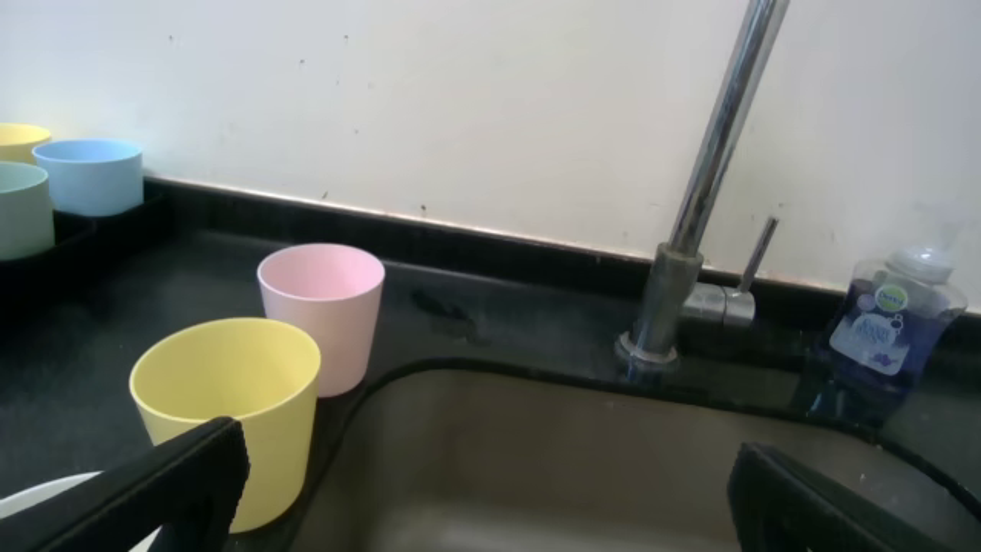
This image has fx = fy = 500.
The distance separating the pink cup at (322, 278) from the fingertips is two hundred seventy-four millimetres.
The yellow cup at (233, 368) is located two hundred fourteen millimetres from the end effector's fingertips.
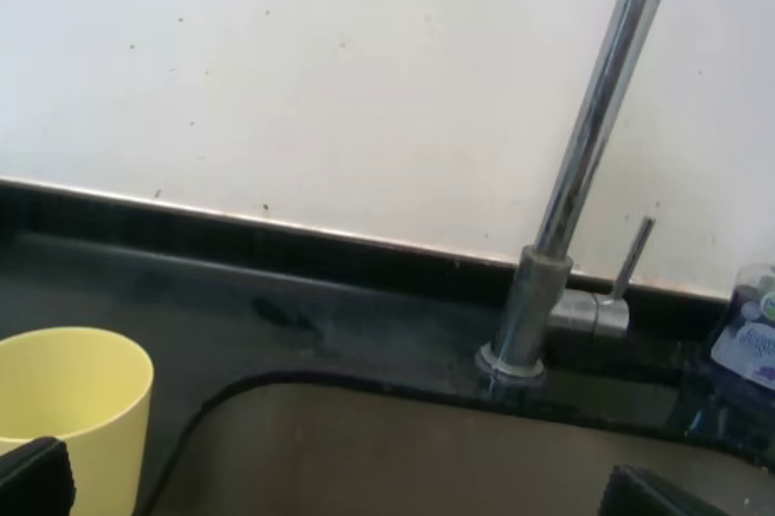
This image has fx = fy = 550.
The distance separating the faucet at (546, 305) from the fingertips is three hundred thirty-four millimetres.
The cup at (57, 382) is located two hundred thirteen millimetres from the end effector's fingertips.
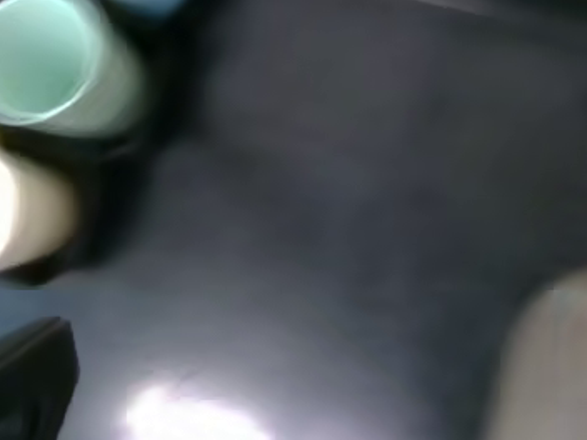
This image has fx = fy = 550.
The distance separating the mint cup at (57, 80) from the fingertips is two hundred ninety-two millimetres.
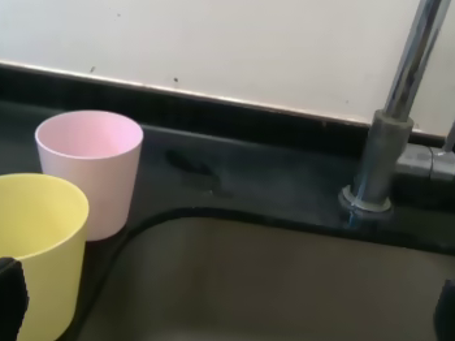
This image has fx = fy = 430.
The distance separating the pink cup at (90, 139) from the fingertips is two hundred seventy-four millimetres.
